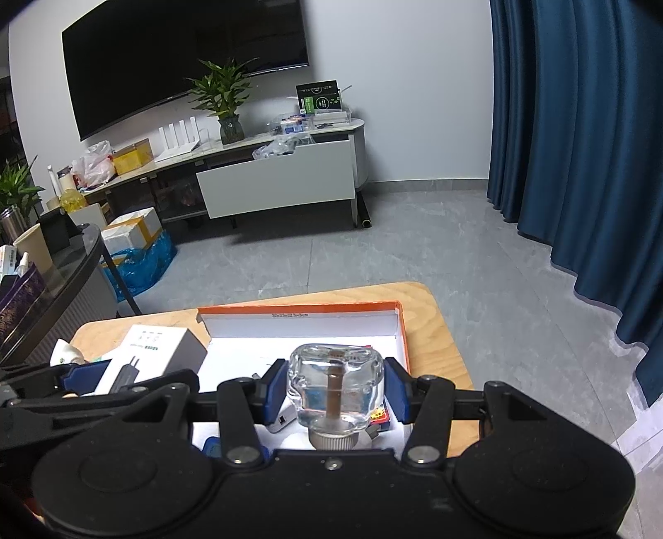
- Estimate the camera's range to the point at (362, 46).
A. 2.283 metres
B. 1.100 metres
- B
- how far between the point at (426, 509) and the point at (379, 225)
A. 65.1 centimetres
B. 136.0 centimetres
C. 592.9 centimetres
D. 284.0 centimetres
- B
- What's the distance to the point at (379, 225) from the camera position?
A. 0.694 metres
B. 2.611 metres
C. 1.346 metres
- C
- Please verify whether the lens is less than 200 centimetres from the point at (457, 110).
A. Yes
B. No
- A
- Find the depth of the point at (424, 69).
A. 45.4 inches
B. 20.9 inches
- A
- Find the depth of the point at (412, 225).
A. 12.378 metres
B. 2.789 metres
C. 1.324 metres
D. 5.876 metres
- C
